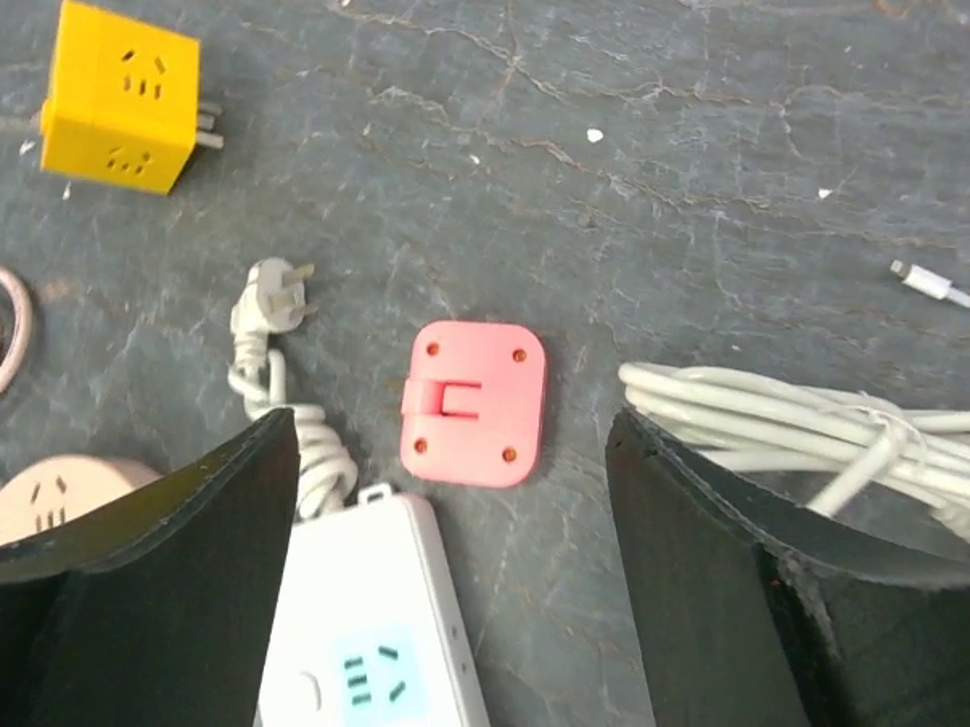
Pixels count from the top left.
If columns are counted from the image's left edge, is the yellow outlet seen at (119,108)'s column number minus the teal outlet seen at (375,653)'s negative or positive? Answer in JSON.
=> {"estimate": "negative"}
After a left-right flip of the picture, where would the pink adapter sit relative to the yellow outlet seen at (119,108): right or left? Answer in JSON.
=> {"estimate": "left"}
